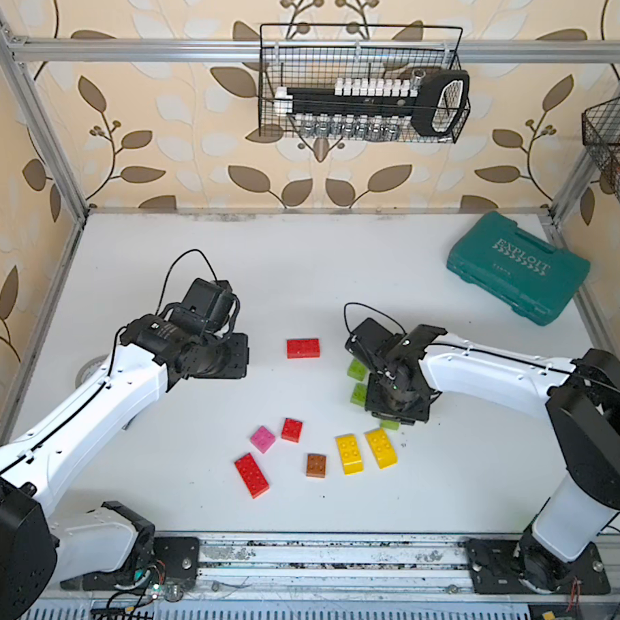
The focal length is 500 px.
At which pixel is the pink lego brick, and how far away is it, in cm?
(263, 438), 86.7 cm
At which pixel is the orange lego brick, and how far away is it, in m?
(315, 465), 0.837 m
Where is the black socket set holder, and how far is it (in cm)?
(432, 103), 85.1 cm
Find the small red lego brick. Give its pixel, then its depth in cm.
(292, 430), 87.4 cm
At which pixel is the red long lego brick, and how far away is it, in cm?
(298, 348), 97.3 cm
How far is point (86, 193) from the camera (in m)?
1.237
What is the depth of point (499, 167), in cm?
115.6
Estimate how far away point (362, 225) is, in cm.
123.0
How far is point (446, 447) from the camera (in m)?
0.881
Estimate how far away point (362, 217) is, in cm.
122.7
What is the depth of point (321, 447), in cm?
87.2
